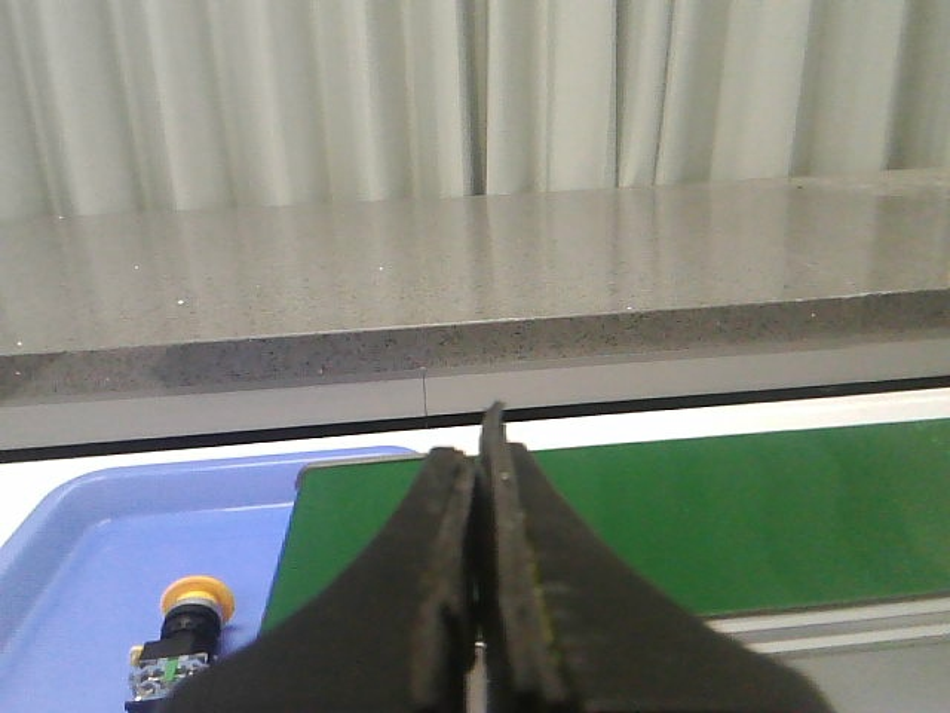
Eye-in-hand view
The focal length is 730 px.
Operator: Quick one: gripper-relative move to the button @ (186, 637), all three components? Reply in plain English.
Robot: 14.2 centimeters to the left, 20.3 centimeters down and 19.6 centimeters forward in the hand's frame.
Operator: Are my finger tips less than 73 centimeters off from the green conveyor belt @ (713, 507)?
Robot: yes
Operator: Give the along-axis distance from the fingertip plane to the blue tray @ (89, 565). Answer in a sentence.
Robot: I'd say 29.4 centimeters.
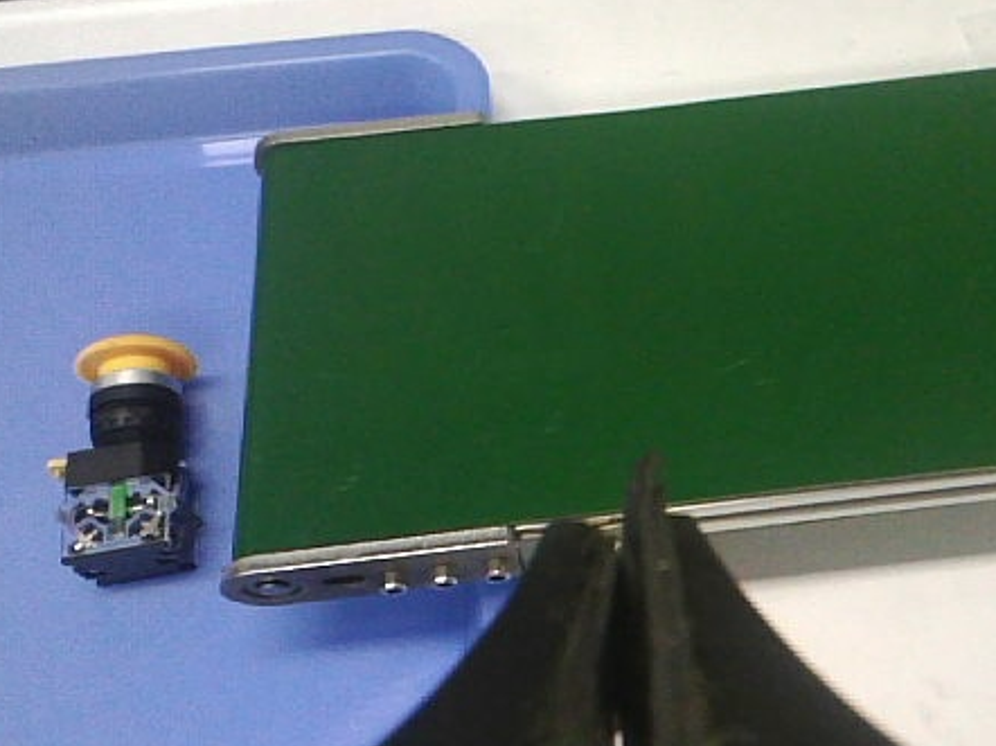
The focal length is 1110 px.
Operator: Are my finger tips less than 50 centimeters off from the button @ (125, 460)?
Robot: yes
Operator: Give the along-axis distance from the fingertip plane to the metal end bracket @ (375, 571). Answer in a sentence.
Robot: I'd say 16.5 centimeters.
